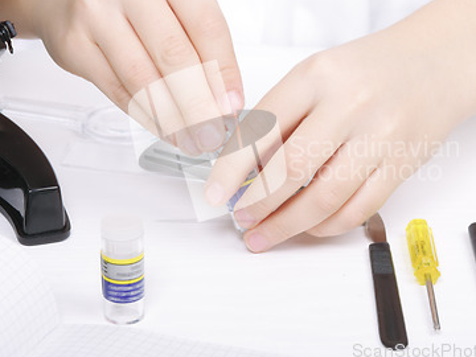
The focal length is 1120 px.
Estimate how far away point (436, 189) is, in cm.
69.0
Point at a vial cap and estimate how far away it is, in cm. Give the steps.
Location: (122, 228)
Edges: (102, 228), (142, 226)
Apparent span = sqrt((142 - 102)^2 + (228 - 226)^2) = 40 px
Real span ≈ 2.0 cm
Distance = focal length * real span / apparent span = 1120 * 2.0 / 40 = 56.0 cm
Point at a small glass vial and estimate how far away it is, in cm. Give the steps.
Location: (123, 269)
Edges: (122, 216), (124, 323)
Apparent span = sqrt((124 - 122)^2 + (323 - 216)^2) = 107 px
Real span ≈ 5.4 cm
Distance = focal length * real span / apparent span = 1120 * 5.4 / 107 = 56.5 cm
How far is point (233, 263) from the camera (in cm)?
61.4
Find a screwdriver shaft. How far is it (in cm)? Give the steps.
Location: (433, 302)
Edges: (427, 274), (438, 329)
Apparent span = sqrt((438 - 427)^2 + (329 - 274)^2) = 56 px
Real span ≈ 3.0 cm
Distance = focal length * real span / apparent span = 1120 * 3.0 / 56 = 60.0 cm
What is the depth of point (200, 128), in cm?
63.0
